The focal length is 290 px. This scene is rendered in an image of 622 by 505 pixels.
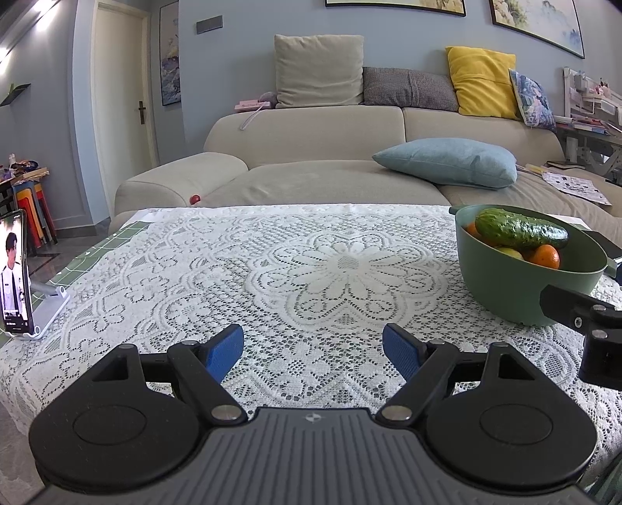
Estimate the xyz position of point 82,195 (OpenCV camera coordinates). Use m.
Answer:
(-1.833, -0.512, 1.729)

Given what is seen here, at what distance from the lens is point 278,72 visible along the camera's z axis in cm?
123.9

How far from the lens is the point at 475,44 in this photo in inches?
42.64

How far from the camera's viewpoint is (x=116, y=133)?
2.003 metres

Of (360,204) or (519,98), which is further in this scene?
(519,98)

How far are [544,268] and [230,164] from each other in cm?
120.4

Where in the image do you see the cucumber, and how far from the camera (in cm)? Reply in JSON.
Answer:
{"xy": [519, 229], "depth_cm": 24.5}

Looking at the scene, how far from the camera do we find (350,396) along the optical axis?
0.198 meters

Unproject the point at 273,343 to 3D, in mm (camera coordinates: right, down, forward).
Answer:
(-35, 76, 255)

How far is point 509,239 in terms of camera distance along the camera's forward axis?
0.249 m

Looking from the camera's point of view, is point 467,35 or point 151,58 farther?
point 151,58

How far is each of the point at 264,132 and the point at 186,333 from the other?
122.8 cm

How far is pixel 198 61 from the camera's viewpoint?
131.4 centimetres

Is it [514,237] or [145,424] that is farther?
[514,237]

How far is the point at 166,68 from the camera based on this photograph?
2.141 meters

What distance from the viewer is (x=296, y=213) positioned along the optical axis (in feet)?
1.922

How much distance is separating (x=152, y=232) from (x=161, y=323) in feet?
1.119

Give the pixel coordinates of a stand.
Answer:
[54, 306]

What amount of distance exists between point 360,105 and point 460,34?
0.773 meters

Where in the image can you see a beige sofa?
(311, 155)
